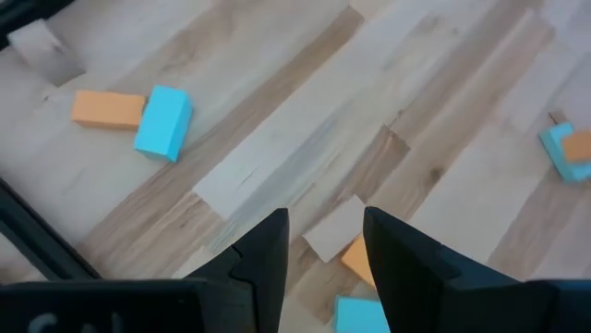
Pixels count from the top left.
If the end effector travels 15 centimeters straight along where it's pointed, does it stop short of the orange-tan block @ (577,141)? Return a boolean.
true

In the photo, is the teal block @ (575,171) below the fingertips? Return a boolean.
false

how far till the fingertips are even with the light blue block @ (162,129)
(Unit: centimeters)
15.9

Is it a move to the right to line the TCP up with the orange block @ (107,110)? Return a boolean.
false

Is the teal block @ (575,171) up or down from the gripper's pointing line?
down

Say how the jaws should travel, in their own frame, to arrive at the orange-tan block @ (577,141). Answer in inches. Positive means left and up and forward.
(-11.1, -0.9, 8.1)

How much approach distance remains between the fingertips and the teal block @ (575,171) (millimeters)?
207

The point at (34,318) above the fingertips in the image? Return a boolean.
false

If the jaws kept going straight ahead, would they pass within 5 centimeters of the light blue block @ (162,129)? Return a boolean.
false

